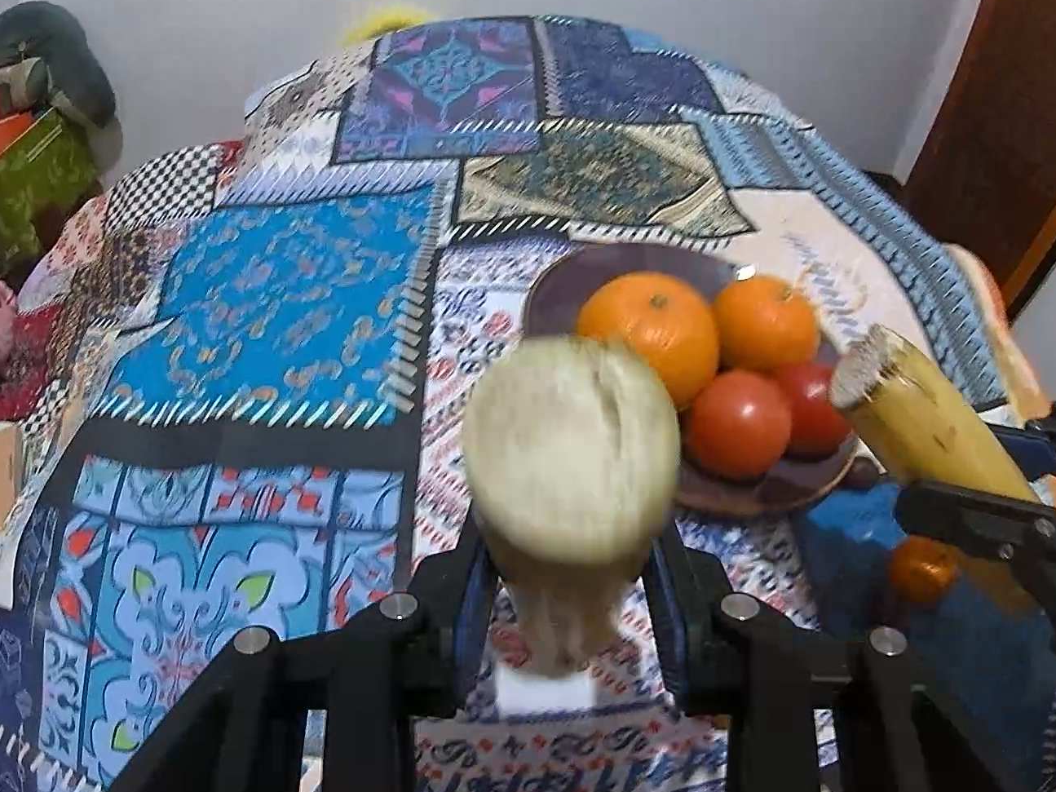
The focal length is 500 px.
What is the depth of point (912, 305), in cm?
30.8
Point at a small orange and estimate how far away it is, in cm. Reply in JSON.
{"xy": [921, 566], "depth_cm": 17.3}
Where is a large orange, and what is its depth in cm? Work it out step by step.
Pixel: (659, 316)
Endpoints: (602, 286), (716, 371)
Apparent size = √((716 - 602)² + (371 - 286)²) = 142 px
Actual size ≈ 6.3 cm
Distance from the camera = focal length · actual size / apparent size = 500 · 6.3 / 142 = 22.2 cm
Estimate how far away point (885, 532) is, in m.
0.215
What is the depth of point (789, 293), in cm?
25.3
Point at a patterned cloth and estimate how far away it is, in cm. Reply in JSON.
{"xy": [337, 268], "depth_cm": 29.1}
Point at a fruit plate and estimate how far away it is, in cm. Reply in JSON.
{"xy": [795, 482], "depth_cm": 21.6}
